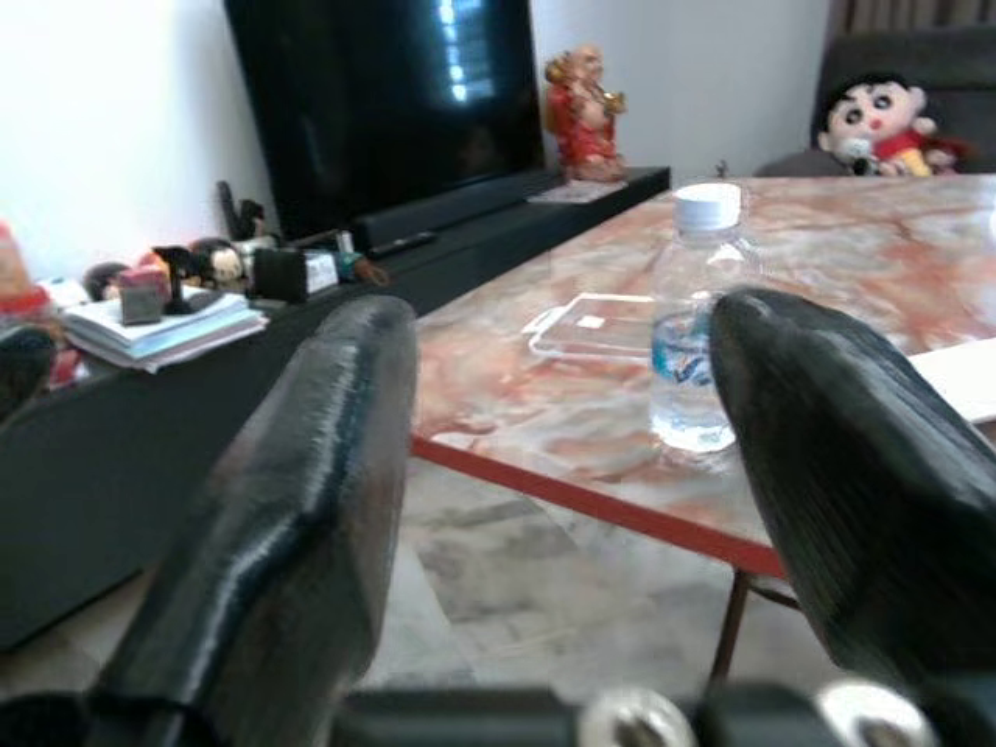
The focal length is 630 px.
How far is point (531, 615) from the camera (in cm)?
122.0
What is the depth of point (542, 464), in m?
0.37
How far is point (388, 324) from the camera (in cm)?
8.2
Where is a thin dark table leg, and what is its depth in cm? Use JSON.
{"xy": [721, 660], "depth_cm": 84.6}
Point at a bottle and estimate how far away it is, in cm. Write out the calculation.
Location: (707, 260)
Endpoints: (678, 449), (721, 183)
Size in pixels = sqrt((721 - 678)**2 + (449 - 183)**2) = 269 px
Physical size ~ 13.8 cm
Distance = focal length * physical size / size in pixels = 630 * 13.8 / 269 = 32.3 cm
